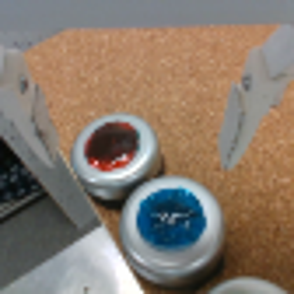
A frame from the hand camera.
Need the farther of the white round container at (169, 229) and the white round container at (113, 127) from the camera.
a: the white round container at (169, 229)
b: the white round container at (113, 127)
b
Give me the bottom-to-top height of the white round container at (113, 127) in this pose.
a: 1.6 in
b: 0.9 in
a
